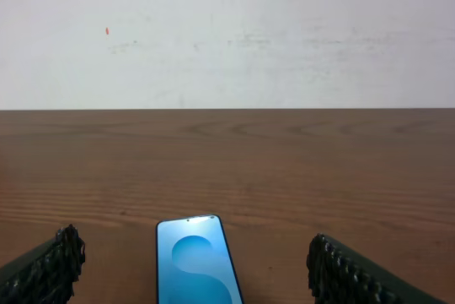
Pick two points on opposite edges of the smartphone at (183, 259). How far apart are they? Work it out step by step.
Real span ≈ 7.4 cm
Opposite edges: (157, 260), (231, 259)
Span in pixels = √((231 − 157)² + (260 − 259)²) = 74 px
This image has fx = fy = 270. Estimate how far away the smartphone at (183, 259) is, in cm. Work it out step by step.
Distance = focal length × real span ÷ span in pixels = 270 × 7.4 ÷ 74 = 27.0 cm
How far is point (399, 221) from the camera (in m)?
0.319
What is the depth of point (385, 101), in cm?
59.5
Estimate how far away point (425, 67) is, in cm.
55.6
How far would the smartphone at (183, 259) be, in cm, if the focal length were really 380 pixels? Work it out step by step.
Distance = focal length × real span ÷ span in pixels = 380 × 7.4 ÷ 74 = 38.0 cm
